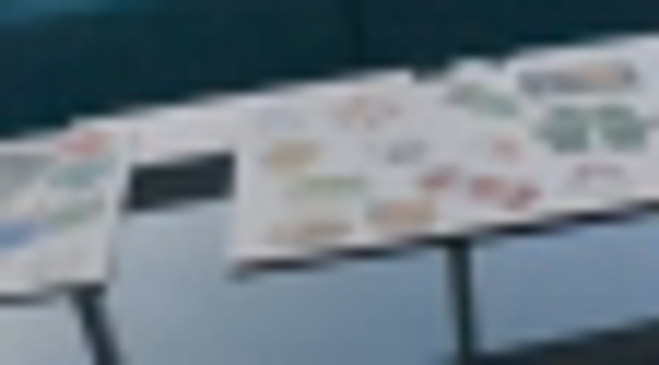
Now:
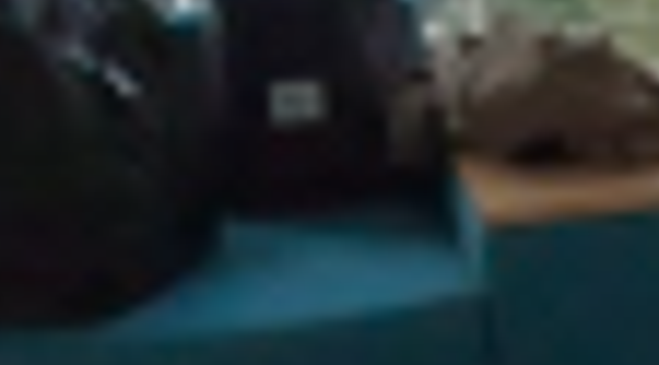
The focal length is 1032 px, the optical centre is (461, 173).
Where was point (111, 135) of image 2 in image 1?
out of view
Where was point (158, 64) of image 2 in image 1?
out of view
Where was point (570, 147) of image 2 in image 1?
out of view
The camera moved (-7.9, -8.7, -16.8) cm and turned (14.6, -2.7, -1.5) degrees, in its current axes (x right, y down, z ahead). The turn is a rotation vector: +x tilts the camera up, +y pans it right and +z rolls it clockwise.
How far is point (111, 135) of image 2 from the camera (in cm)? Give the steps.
In image 1: out of view, so can't triangulate
Estimated depth ≈ 104.9 cm
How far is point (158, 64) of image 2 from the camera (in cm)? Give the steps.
In image 1: out of view, so can't triangulate
Estimated depth ≈ 129.7 cm
